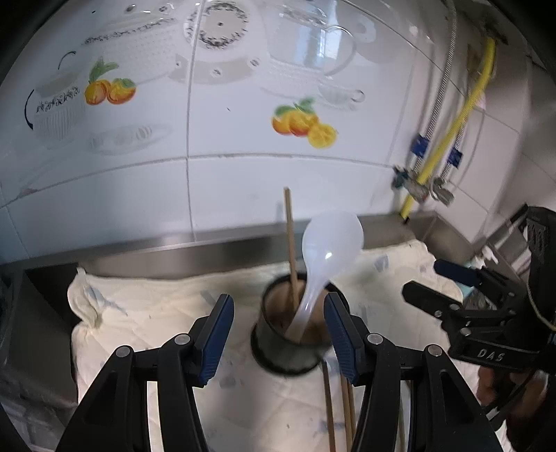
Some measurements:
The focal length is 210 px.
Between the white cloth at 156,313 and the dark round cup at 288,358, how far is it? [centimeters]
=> My estimate is 21.5 cm.
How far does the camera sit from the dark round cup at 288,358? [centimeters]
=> Around 21.4 cm.
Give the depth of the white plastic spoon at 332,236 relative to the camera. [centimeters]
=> Depth: 25.0 cm.
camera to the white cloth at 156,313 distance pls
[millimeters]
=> About 284 mm.
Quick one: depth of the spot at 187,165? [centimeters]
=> Somewhere near 22.5 cm.
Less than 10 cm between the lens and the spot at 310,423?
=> No.
